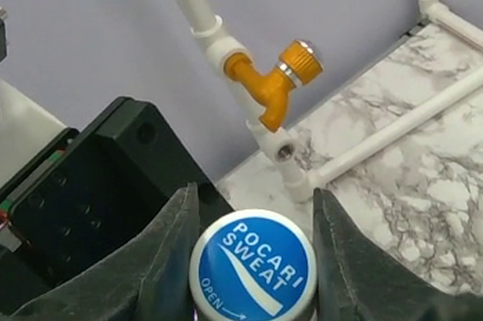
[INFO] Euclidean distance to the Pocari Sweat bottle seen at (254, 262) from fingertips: 32 mm
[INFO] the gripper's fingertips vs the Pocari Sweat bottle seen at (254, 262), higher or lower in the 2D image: higher
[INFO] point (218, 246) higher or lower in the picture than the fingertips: lower
